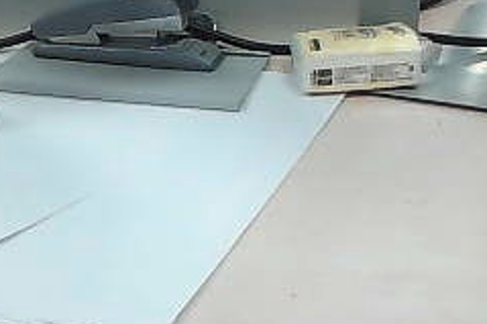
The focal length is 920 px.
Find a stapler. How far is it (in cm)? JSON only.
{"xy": [139, 27], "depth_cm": 64.0}
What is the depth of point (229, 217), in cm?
46.3
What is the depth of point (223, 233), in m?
0.449
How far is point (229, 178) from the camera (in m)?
0.498
